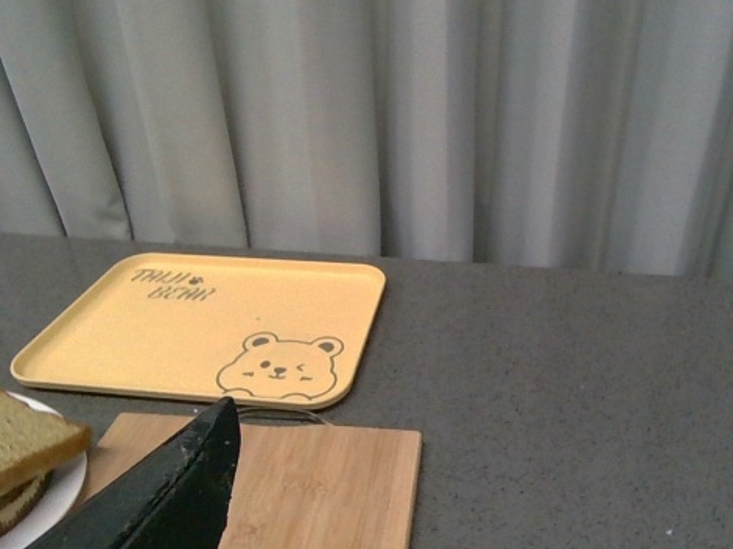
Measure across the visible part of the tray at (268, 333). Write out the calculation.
Real size: about 30.9 cm
Edges: (54, 321), (366, 338)
Apparent size = sqrt((366 - 54)^2 + (338 - 321)^2) = 312 px
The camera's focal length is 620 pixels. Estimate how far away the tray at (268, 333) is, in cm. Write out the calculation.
Distance from the camera = focal length * real size / apparent size = 620 * 30.9 / 312 = 61.4 cm
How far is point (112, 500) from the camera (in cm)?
7.4
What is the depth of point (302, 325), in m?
0.611
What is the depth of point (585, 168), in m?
0.683
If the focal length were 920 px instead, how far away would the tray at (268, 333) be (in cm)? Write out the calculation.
Distance from the camera = focal length * real size / apparent size = 920 * 30.9 / 312 = 91.1 cm
